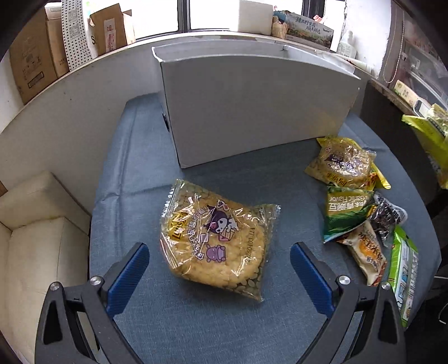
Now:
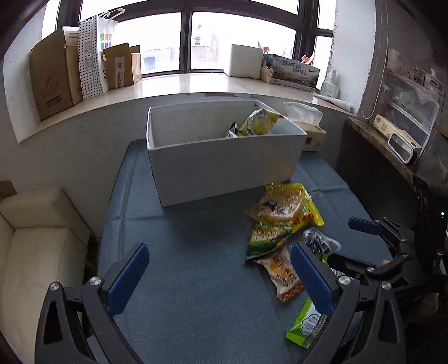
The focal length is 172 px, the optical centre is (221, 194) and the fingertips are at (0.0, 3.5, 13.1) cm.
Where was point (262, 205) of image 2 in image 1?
[327, 161]
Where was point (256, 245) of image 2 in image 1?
[341, 217]
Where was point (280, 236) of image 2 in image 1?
[369, 202]
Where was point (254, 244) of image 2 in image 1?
[338, 215]
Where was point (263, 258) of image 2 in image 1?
[348, 236]
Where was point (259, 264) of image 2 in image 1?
[346, 246]
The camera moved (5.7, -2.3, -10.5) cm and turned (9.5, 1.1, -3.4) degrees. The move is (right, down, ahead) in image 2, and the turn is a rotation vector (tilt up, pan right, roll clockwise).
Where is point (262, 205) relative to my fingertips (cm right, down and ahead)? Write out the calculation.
Same point in image 1: (327, 161)
Lens distortion: too large to triangulate
Depth by eye: about 29.3 cm
Right of the camera: about 7.2 cm
Down from the camera: about 2.0 cm
From the fingertips = (right, down, depth) - fingertips = (7.2, 2.0, 29.3) - (0.0, 3.5, 13.1) = (7.2, -1.5, 16.2) cm
Between the fingers? no
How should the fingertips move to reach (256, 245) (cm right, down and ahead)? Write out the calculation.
Same point in image 1: (341, 217)
Lens distortion: too large to triangulate
Depth by eye: about 23.3 cm
Right of the camera: about 5.0 cm
Down from the camera: about 7.3 cm
From the fingertips = (right, down, depth) - fingertips = (5.0, 7.3, 23.3) - (0.0, 3.5, 13.1) = (5.0, 3.8, 10.2) cm
Between the fingers? no
